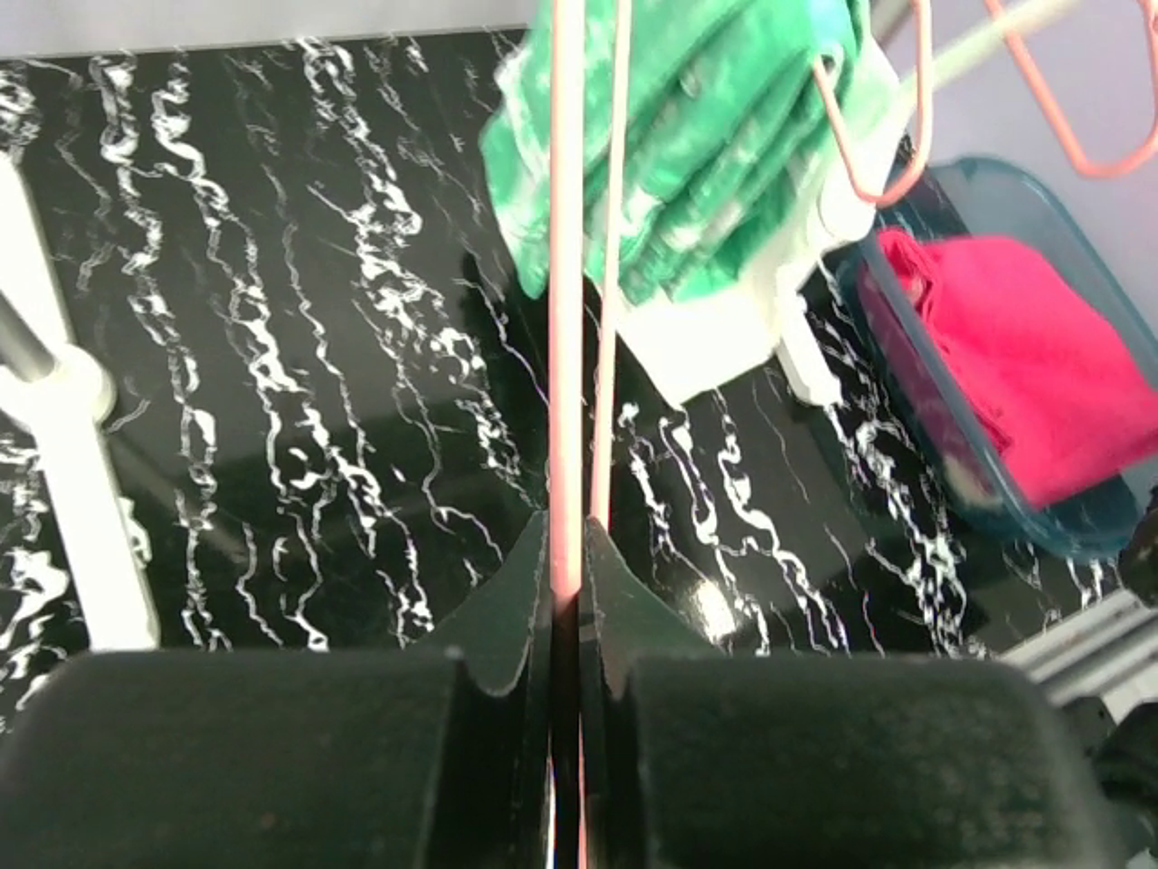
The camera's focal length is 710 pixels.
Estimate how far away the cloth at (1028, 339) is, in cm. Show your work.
Physical size: about 24.6 cm
Opposite edges: (969, 238), (1109, 477)
Size in the image = sqrt((1109 - 969)^2 + (477 - 238)^2) = 277 px
Depth = focal length * physical size / size in the image = 710 * 24.6 / 277 = 63.1 cm
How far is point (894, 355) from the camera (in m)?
0.611
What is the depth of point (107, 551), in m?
0.417
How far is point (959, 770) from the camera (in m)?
0.031
